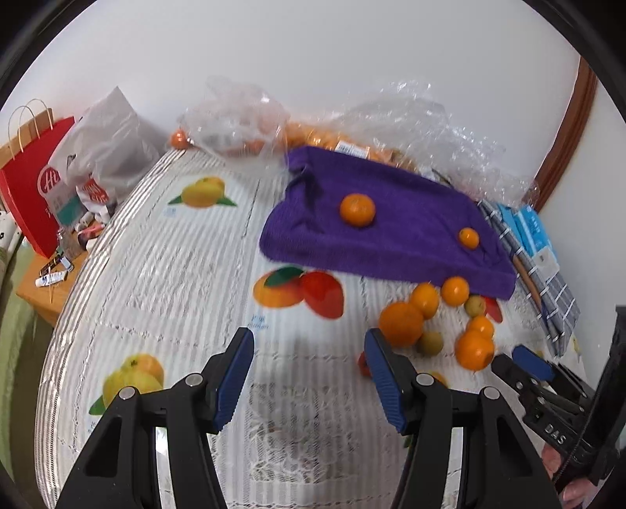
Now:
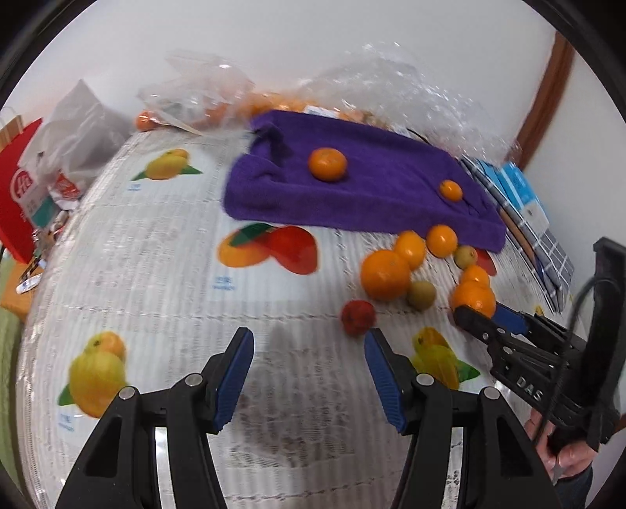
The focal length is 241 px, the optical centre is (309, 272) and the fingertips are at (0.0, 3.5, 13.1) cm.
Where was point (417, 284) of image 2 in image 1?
[428, 333]
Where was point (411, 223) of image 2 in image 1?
[429, 273]
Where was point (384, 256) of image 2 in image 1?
[401, 307]
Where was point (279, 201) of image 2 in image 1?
[312, 250]
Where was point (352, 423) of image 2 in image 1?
[360, 450]
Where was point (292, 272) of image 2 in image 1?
[320, 316]
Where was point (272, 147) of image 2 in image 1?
[307, 188]
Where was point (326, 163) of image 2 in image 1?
[356, 210]
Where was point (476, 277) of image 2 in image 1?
[482, 326]
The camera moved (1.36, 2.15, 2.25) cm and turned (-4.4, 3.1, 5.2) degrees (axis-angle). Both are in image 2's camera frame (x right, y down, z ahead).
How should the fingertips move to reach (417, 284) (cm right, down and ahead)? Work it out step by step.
Match in image 1: (428, 333)
Lens distortion: too large to triangulate
Depth ≈ 18.0 cm
Right of the camera ≈ 8.7 cm
Down from the camera ≈ 1.0 cm
From the fingertips = (right, down, depth) − fingertips = (8.7, 1.0, 18.0) − (0.0, 3.5, 13.1) = (8.7, -2.5, 4.9) cm
Between the fingers? no
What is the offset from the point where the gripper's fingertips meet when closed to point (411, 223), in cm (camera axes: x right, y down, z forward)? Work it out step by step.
Match in image 1: (429, 273)
Lens distortion: too large to triangulate
Depth ≈ 22.2 cm
Right of the camera ≈ 10.3 cm
Down from the camera ≈ -4.9 cm
From the fingertips = (right, down, depth) − fingertips = (10.3, -4.9, 22.2) − (0.0, 3.5, 13.1) = (10.3, -8.4, 9.1) cm
Between the fingers? no
